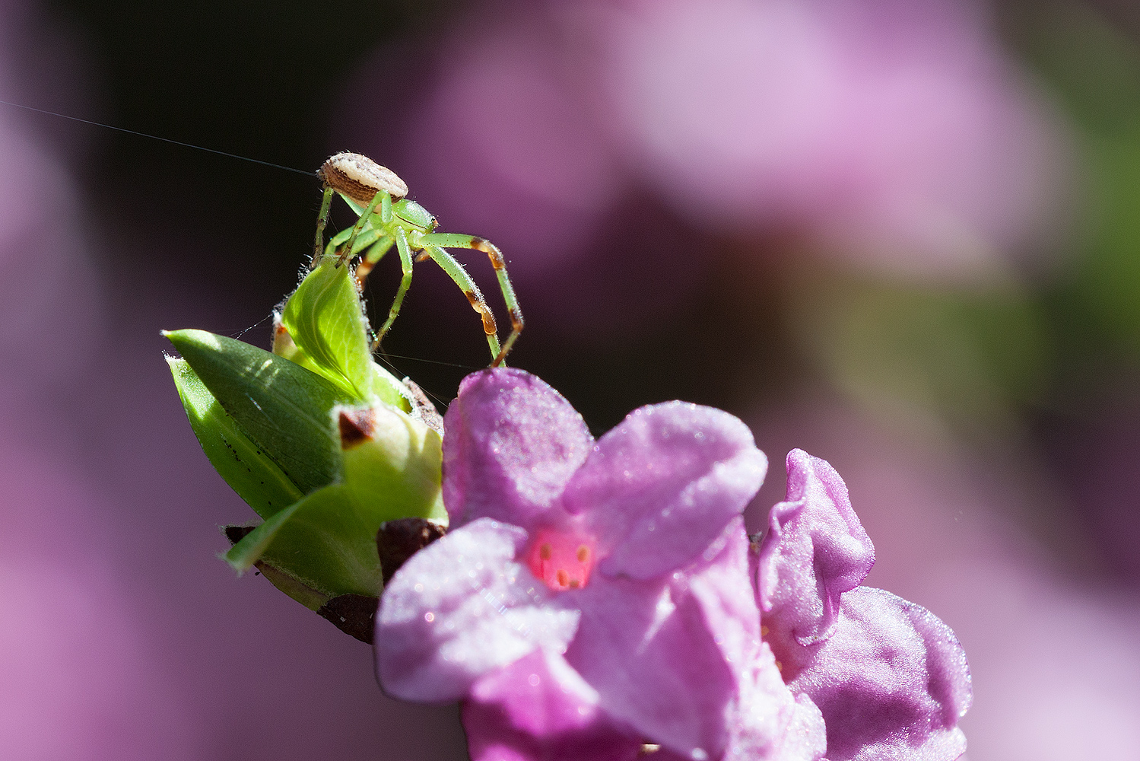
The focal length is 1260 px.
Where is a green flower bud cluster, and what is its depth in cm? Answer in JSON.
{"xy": [311, 443], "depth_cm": 6.0}
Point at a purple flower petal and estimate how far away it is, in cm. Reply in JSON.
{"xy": [464, 614], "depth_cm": 5.0}
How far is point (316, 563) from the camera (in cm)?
6.0
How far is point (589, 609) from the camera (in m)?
0.053
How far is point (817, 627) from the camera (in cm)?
5.9
